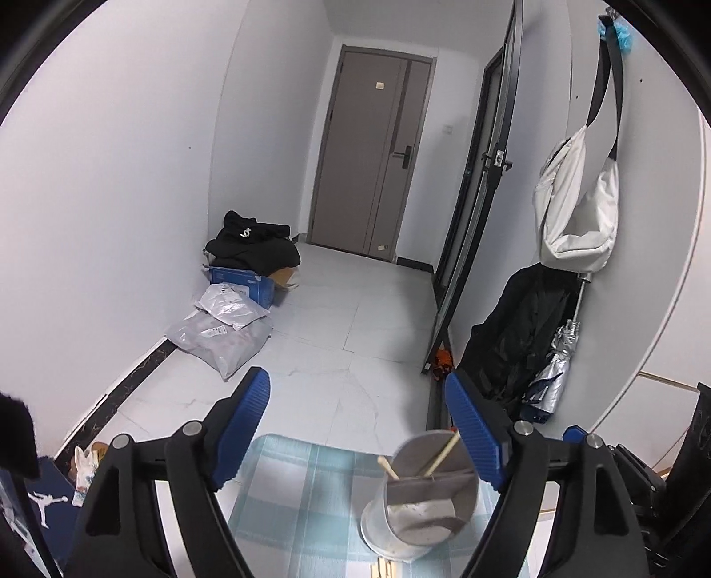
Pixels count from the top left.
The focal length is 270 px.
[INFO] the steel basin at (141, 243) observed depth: steel basin not found
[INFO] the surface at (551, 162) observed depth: 382 mm
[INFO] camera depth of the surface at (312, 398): 1022 mm
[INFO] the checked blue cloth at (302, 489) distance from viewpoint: 329 mm
